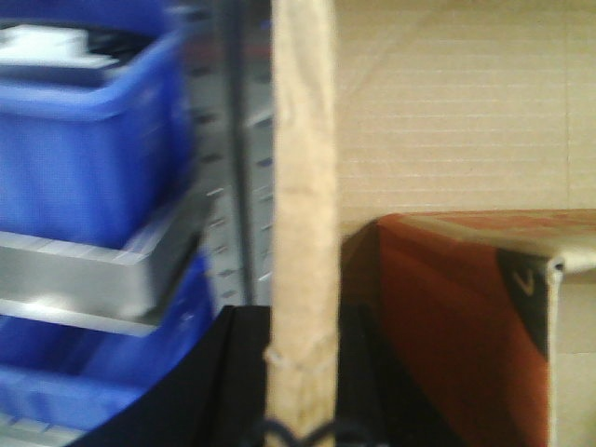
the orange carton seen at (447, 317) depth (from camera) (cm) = 15.5
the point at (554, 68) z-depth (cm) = 25.6
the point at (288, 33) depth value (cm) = 7.1
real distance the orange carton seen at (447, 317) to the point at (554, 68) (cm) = 17.9
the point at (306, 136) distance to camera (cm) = 7.2
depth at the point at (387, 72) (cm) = 25.0
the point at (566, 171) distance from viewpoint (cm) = 26.3
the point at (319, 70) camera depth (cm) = 7.2
